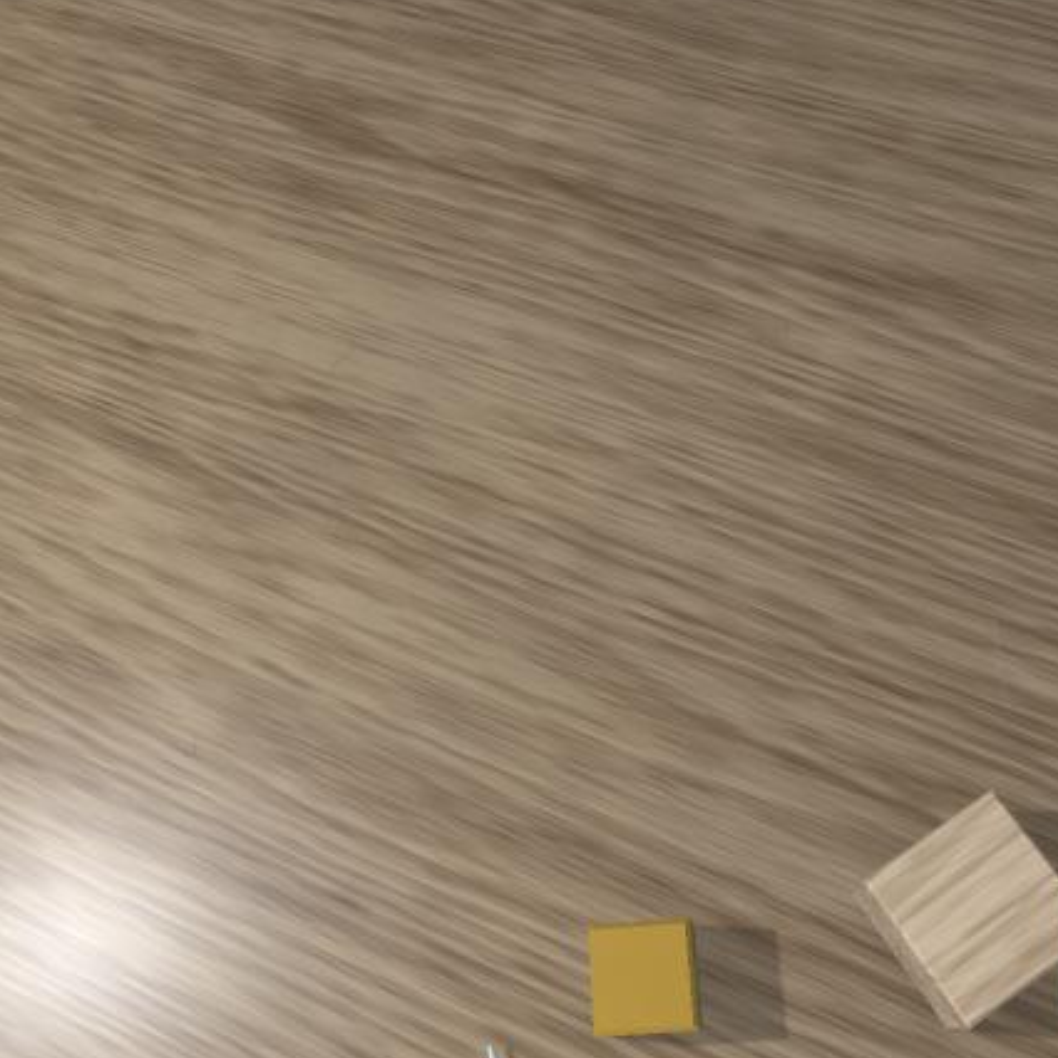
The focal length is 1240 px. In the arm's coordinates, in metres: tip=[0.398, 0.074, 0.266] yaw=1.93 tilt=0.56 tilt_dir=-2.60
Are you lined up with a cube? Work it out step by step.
Cube: pixel (644, 977)
Where the gripper would land: (653, 993)
Offset right in the image ≈ -0.003 m
Offset up in the image ≈ 0.004 m
Image right, in the arm's axes = (cos(yaw), sin(yaw)) = (cos(1.93), sin(1.93)) = (-0.352, 0.936)
Image up, in the arm's axes = (-sin(yaw), cos(yaw)) = (-0.936, -0.352)
Move = offset right × image right + offset up × image up = -0.003 × (-0.352, 0.936) + 0.004 × (-0.936, -0.352) = (-0.003, -0.004) m
Target = tip + move = (0.398, 0.074) + (-0.003, -0.004) = (0.395, 0.070) m
Length of the move = √((-0.003)² + (-0.004)²) = 0.005 m
Lined up (within 0.02 m)? 0.005 < 0.02, so yes
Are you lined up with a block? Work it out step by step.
Block: pixel (969, 912)
Where the gripper would land: (653, 993)
Offset right in the image ≈ 0.071 m
Offset up in the image ≈ 0.016 m
Image right, in the arm's axes = (cos(yaw), sin(yaw)) = (cos(1.93), sin(1.93)) = (-0.352, 0.936)
Image up, in the arm's axes = (-sin(yaw), cos(yaw)) = (-0.936, -0.352)
Move = offset right × image right + offset up × image up = 0.071 × (-0.352, 0.936) + 0.016 × (-0.936, -0.352) = (-0.040, 0.061) m
Target = tip + move = (0.398, 0.074) + (-0.040, 0.061) = (0.358, 0.135) m
Length of the move = √((-0.040)² + 0.061²) = 0.073 m
Lined up (within 0.02 m)? 0.073 ≥ 0.02, so no
